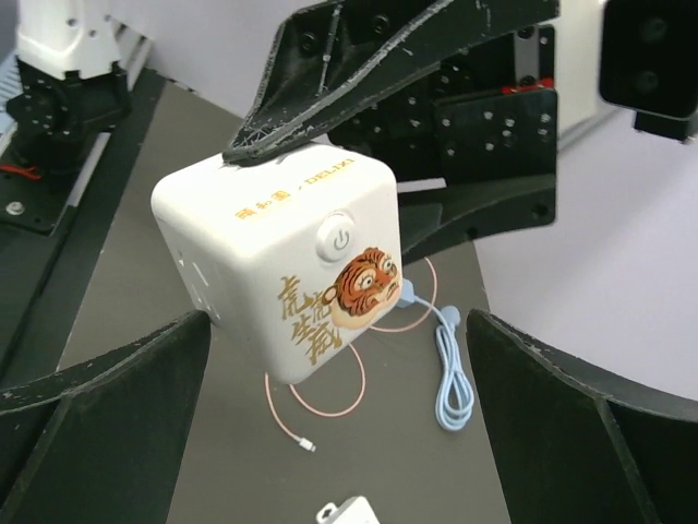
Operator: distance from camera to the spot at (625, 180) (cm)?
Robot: Around 73.7 cm.
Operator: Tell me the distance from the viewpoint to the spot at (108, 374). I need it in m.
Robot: Depth: 0.091 m.
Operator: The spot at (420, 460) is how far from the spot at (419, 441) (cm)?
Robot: Somewhere around 2.5 cm.
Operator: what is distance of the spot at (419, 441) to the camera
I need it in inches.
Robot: 23.8 in.
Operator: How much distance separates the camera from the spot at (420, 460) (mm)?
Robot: 589 mm from the camera.
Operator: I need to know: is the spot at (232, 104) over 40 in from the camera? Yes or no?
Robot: no
